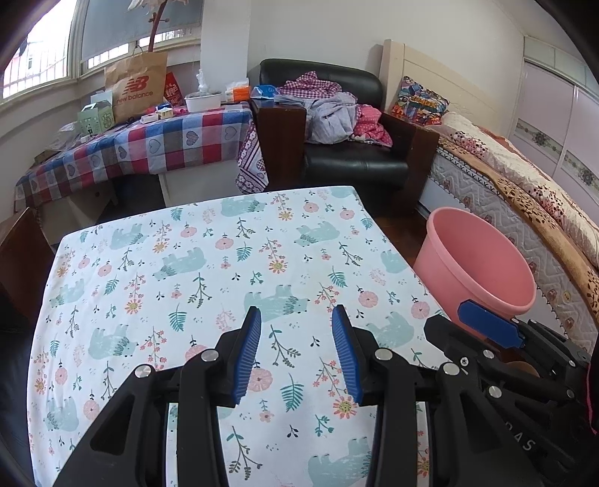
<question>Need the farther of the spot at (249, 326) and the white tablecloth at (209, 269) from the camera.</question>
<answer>The more distant is the white tablecloth at (209, 269).</answer>
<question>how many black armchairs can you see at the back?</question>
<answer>one</answer>
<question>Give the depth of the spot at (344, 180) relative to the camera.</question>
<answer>0.928 metres.</answer>
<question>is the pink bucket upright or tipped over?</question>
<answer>upright</answer>
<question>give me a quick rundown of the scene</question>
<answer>It's a bedroom or living space with a table in front under a pale cloth printed with animals and flowers, and a pink bucket at its right side. Behind it are a checked-cloth table with bags and boxes, a black armchair with clothes piled on it, and a bed on the right. Black gripper fingers with blue pads reach in from the bottom.</answer>
